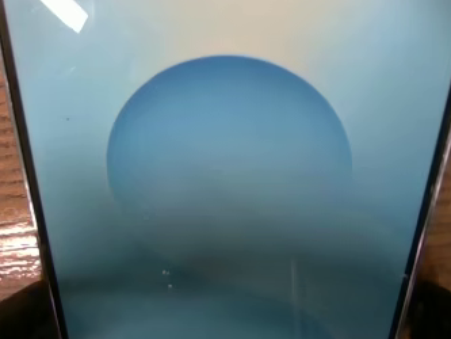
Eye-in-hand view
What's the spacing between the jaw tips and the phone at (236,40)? The fingertips are 57 millimeters from the phone at (236,40).
